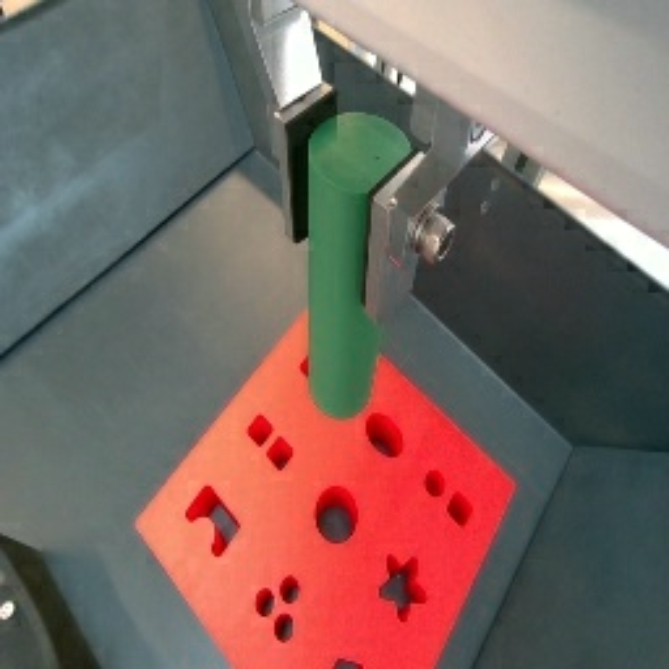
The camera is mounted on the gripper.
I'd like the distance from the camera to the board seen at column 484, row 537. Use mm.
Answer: ~334 millimetres
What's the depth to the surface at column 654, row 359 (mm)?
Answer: ~331 millimetres
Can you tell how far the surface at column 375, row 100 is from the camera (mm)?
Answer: ~426 millimetres
